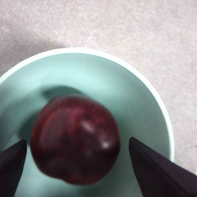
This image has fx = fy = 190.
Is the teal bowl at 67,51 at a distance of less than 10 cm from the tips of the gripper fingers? yep
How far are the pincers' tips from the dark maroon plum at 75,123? Approximately 0.9 in.
